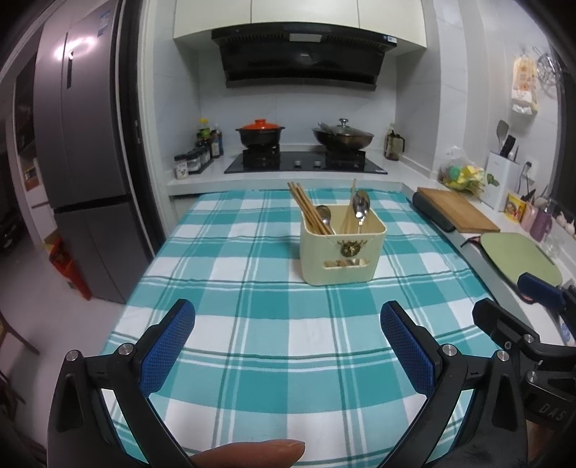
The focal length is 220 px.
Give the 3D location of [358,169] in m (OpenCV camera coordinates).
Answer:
(0.335, -0.320, 0.964)

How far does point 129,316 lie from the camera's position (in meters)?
0.357

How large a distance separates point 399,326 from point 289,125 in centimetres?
138.1

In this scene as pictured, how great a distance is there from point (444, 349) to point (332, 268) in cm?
36.3

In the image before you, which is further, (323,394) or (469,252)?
(469,252)

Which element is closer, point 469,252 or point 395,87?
point 469,252

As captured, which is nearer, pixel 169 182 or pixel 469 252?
pixel 469 252

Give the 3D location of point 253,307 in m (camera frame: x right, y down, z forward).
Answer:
(-0.061, 0.131, 0.402)

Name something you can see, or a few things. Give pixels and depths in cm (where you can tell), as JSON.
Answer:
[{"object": "lidded wok", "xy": [343, 136], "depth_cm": 92.5}, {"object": "orange-lidded pot", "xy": [260, 131], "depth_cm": 96.4}, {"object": "fridge", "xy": [83, 144]}, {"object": "teal checked tablecloth", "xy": [252, 288], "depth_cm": 44.4}, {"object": "cream utensil holder", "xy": [342, 252], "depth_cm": 40.3}]

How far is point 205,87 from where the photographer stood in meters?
1.082

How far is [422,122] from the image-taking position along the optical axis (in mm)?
902

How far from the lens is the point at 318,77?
39.45 inches

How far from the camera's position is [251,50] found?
2.708 feet

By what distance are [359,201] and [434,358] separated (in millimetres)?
442

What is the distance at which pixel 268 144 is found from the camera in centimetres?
103.5

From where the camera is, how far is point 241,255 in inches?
21.09

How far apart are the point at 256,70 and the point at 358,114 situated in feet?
2.234

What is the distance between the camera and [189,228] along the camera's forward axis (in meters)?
0.650
